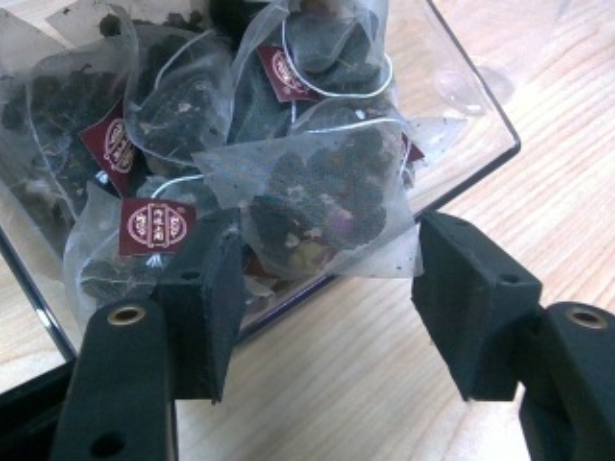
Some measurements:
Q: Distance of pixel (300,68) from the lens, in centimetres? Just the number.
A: 12.2
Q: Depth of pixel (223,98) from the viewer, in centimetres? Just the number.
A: 10.7
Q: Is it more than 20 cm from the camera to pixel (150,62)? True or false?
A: false
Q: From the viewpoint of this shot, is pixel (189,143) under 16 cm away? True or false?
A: true
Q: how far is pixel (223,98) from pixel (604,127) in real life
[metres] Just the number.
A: 0.235
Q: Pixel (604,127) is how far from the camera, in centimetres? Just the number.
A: 24.2
